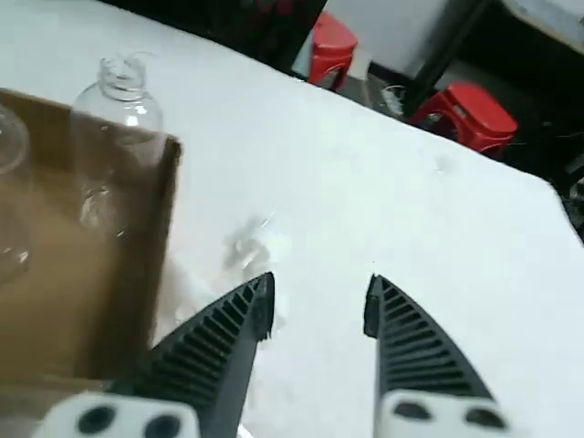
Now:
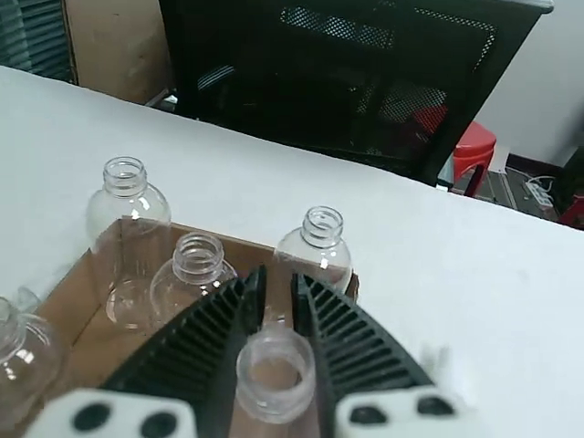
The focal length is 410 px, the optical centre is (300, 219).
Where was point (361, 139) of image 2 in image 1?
[213, 15]
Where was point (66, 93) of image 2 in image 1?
out of view
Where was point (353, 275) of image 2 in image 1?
[173, 142]
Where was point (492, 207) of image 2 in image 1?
[332, 96]
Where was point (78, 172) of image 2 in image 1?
out of view
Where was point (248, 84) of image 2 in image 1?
out of view
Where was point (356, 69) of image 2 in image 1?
out of view
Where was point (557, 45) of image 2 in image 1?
out of view
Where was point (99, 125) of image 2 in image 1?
out of view
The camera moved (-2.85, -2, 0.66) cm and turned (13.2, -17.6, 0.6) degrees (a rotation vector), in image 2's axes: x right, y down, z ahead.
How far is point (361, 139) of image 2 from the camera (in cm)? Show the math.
Match in image 1: (213, 15)
Lens distortion: small
Corrected for the turn = (213, 15) rotated by (-13.2, 17.6, -0.6) degrees = (341, 125)
Shift in x = 341 - 361 = -20 px
Pixels from centre = 341 - 300 = 41 px
Depth = (focal length * move right - pixels from centre * move ahead) / shift = (410 * (-2.85) - 41 * 0.66) / (-20) = (-1168.5 - 27.06) / (-20) = -1195.56 / (-20) = 59.8 cm
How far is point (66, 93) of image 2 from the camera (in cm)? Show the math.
Match in image 1: out of view, so can't triangulate
Depth: about 45.0 cm
